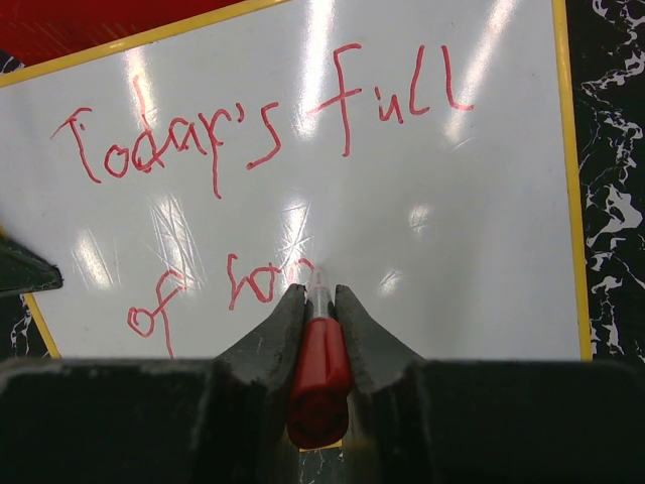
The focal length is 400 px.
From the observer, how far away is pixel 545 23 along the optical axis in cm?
20.1

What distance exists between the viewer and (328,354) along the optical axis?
89 mm

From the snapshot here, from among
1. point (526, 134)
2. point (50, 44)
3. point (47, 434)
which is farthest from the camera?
point (50, 44)

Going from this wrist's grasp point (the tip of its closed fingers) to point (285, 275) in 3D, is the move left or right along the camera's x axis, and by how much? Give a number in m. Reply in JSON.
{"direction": "left", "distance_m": 0.024}

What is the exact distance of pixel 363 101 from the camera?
8.55 inches

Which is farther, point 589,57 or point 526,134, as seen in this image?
point 589,57

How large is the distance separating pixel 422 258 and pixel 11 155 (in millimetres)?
262

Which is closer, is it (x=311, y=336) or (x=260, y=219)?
(x=311, y=336)

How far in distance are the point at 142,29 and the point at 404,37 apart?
25.7cm

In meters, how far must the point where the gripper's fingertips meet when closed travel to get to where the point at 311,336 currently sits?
0.049

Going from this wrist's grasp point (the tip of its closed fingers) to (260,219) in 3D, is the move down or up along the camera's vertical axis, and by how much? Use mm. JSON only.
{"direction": "up", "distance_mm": 36}

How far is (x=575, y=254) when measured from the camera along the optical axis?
0.754 feet

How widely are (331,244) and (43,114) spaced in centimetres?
19.0

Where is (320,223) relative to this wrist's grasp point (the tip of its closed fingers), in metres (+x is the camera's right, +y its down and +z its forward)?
(-0.002, -0.033, 0.088)

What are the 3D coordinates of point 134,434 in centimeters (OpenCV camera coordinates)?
(-1.5, 1.5, 3.0)

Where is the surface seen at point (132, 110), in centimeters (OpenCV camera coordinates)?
(-11.4, -8.0, 22.9)

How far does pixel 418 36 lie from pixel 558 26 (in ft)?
0.234

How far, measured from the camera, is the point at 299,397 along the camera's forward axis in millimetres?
77

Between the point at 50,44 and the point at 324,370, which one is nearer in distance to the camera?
the point at 324,370

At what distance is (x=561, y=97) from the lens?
0.688 ft

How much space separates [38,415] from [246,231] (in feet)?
0.701

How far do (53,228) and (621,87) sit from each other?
18.58 inches

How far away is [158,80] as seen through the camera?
8.78 inches

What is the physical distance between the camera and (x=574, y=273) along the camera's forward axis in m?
0.233

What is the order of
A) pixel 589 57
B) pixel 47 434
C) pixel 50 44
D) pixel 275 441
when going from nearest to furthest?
pixel 47 434 < pixel 275 441 < pixel 589 57 < pixel 50 44

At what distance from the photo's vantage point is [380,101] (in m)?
0.217

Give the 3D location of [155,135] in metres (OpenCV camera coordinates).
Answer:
(-0.101, -0.065, 0.232)
